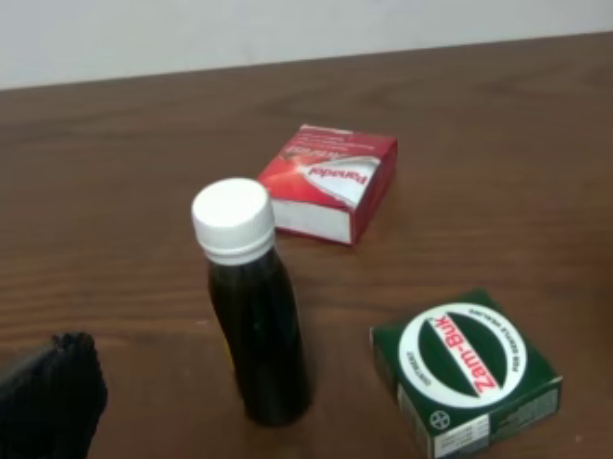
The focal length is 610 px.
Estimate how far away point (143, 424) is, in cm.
27.3
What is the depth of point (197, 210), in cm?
22.0
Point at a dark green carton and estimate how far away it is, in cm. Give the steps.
Pixel: (472, 383)
Endpoints: (436, 307), (500, 437)
Size in the image = √((500 − 436)² + (437 − 307)²) = 145 px
Physical size ≈ 6.2 cm
Depth = focal length × physical size / size in the image = 610 × 6.2 / 145 = 26.1 cm
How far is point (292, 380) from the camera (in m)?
0.26
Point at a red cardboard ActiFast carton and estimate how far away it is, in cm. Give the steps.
Pixel: (327, 175)
Endpoints: (261, 174), (382, 192)
Size in the image = √((382 − 261)² + (192 − 174)²) = 122 px
Physical size ≈ 7.8 cm
Depth = focal length × physical size / size in the image = 610 × 7.8 / 122 = 39.0 cm
